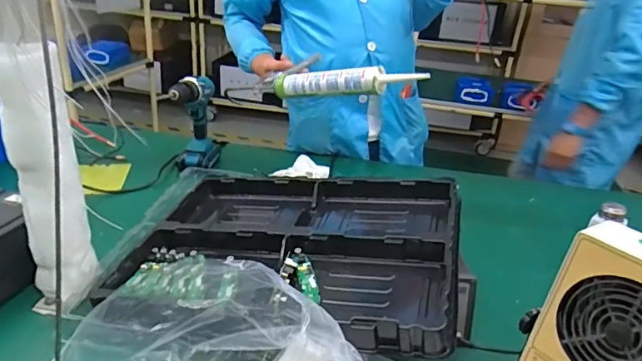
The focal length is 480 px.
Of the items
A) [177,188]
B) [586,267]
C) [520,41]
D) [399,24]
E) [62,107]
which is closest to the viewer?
[586,267]

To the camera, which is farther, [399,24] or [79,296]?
[399,24]

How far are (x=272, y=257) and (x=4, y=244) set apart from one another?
0.357 meters

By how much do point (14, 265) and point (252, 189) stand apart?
38.3 centimetres

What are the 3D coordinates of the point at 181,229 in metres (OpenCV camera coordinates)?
(-0.224, 0.079, 0.766)

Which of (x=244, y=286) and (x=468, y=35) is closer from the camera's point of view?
(x=244, y=286)

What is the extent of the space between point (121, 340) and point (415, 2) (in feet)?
3.152

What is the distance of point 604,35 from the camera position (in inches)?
49.34

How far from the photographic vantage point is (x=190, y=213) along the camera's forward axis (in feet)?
2.829

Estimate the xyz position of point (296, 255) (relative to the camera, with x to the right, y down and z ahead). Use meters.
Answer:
(-0.034, 0.107, 0.677)

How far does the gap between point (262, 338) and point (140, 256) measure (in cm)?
28.2

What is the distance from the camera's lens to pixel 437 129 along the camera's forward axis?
2.691 meters

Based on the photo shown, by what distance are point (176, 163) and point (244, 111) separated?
6.242ft

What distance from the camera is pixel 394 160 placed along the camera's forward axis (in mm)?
1195

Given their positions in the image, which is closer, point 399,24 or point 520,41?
point 399,24

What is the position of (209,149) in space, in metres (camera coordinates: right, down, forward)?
(-0.253, -0.071, 1.081)

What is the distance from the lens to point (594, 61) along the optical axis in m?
1.274

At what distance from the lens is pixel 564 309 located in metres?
0.491

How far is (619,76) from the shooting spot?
1219 mm

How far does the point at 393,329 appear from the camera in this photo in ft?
1.712

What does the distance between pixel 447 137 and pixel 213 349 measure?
7.896 feet

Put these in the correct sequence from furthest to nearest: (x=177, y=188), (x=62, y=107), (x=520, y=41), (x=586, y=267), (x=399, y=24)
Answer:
(x=520, y=41), (x=399, y=24), (x=177, y=188), (x=62, y=107), (x=586, y=267)

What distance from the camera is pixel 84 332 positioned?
46.5 centimetres
